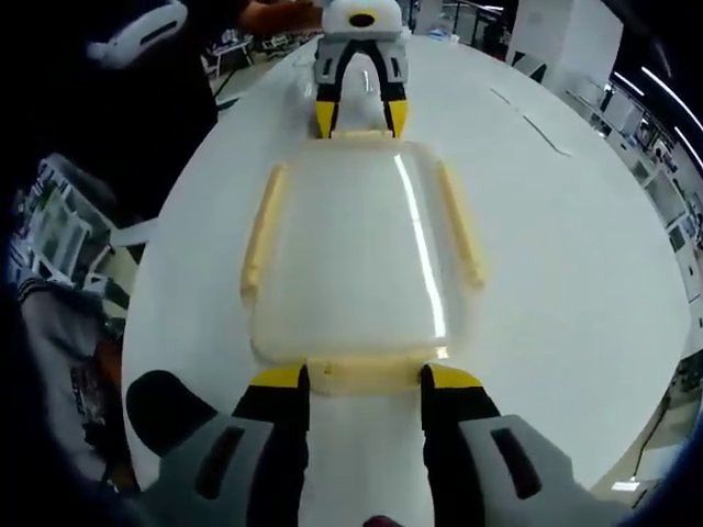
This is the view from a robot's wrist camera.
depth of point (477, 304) Approximately 13.6cm.
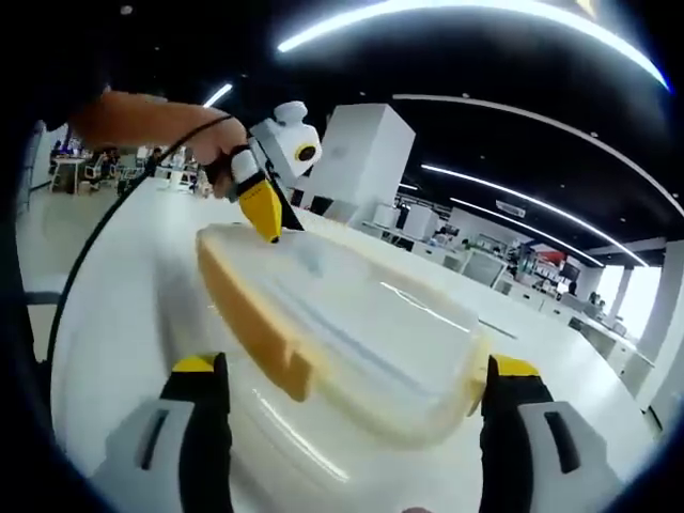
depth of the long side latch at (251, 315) Approximately 8.0cm.
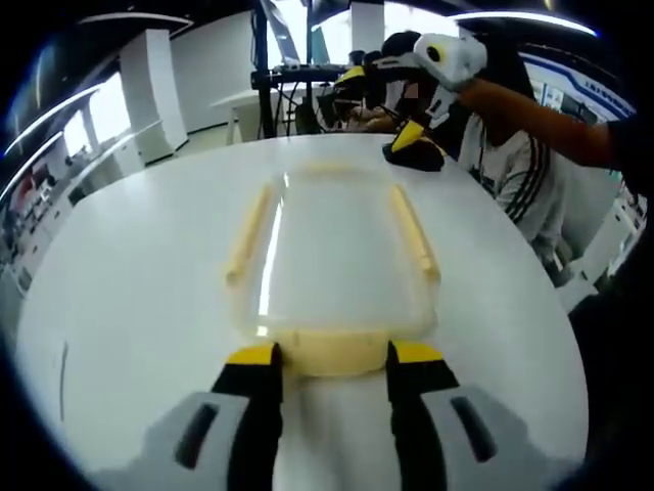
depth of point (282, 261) Approximately 16.5cm.
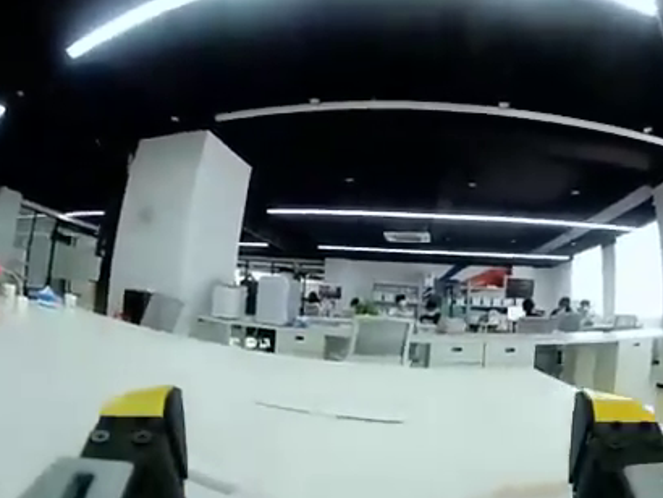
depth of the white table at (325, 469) Approximately 33.7cm.
